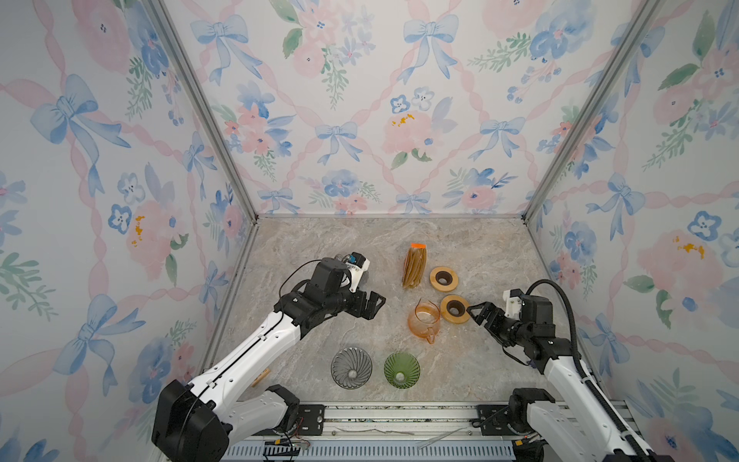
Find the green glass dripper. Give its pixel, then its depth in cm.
(401, 370), 82.1 cm
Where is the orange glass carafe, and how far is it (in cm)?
(422, 324), 95.2 cm
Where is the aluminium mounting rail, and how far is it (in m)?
(317, 422), 0.750 m
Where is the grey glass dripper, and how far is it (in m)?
(352, 367), 0.823 m
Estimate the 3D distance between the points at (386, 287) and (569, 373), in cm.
59.2
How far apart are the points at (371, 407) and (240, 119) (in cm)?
98.3
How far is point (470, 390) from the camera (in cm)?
81.0
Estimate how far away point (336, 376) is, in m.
0.754
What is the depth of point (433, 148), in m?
1.047
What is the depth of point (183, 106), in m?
0.834
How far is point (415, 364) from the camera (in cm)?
78.5
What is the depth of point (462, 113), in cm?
95.3
